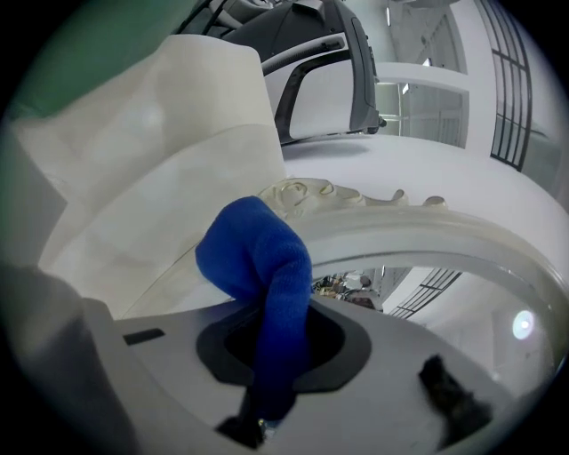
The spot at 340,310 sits 7.2 cm from the camera.
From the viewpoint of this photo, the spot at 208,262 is 10.4 cm away.
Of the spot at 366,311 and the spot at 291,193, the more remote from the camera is the spot at 291,193.
